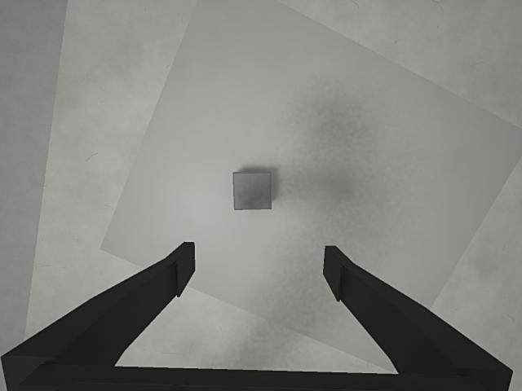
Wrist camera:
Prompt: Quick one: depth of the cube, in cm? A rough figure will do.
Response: 23

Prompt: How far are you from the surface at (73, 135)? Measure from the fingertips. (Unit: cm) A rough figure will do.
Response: 27

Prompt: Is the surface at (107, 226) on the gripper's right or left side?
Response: left

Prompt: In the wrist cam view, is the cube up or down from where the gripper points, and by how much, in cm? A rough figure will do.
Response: 3 up

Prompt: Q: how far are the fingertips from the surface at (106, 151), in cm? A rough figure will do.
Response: 24

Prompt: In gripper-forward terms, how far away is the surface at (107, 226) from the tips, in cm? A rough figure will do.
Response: 13

